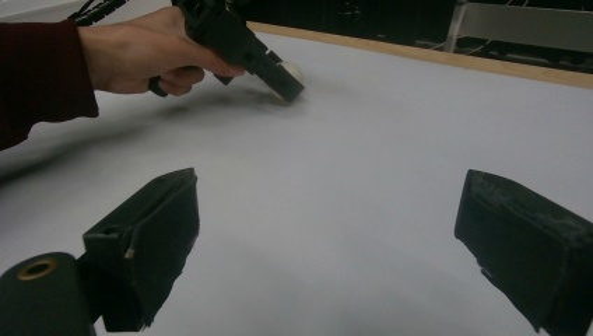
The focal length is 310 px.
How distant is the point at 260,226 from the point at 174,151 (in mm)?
126

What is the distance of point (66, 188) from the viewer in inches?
9.95

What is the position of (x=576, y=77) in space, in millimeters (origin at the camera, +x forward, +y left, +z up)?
(383, -356, 114)

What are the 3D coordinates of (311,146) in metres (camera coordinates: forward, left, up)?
(0.276, -0.014, 0.019)

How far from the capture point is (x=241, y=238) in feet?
0.674

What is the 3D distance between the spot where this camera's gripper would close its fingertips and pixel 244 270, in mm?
102

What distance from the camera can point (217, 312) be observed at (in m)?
0.168

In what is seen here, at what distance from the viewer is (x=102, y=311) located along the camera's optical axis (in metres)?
0.064

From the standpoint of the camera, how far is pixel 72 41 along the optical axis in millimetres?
246

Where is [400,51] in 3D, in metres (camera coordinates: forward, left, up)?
(0.479, -0.166, 0.184)

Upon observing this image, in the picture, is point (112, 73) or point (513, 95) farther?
point (513, 95)

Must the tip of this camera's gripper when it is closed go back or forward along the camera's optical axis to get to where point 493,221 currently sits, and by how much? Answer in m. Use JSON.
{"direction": "back", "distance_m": 0.039}

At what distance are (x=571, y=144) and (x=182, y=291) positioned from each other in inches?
12.78

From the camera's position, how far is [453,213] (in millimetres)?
210

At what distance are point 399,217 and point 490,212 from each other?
141mm

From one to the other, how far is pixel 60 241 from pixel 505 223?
25.9 centimetres

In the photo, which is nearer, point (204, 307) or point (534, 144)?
point (204, 307)

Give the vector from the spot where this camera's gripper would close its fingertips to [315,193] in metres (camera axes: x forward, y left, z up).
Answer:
(0.120, -0.006, -0.013)

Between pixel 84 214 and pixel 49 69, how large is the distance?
0.394 feet

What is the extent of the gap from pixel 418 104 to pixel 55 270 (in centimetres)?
32.8

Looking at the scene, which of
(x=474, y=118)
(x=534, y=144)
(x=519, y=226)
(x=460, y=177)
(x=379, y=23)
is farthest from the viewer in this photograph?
(x=379, y=23)

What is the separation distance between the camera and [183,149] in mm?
285

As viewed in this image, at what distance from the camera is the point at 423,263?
184 millimetres

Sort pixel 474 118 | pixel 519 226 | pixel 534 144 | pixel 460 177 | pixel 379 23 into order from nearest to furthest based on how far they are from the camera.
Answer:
pixel 519 226, pixel 460 177, pixel 534 144, pixel 474 118, pixel 379 23

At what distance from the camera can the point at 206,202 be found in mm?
232

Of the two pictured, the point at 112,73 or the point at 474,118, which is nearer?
the point at 112,73

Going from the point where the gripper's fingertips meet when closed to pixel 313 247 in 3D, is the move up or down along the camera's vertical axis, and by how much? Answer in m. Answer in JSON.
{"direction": "down", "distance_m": 0.045}
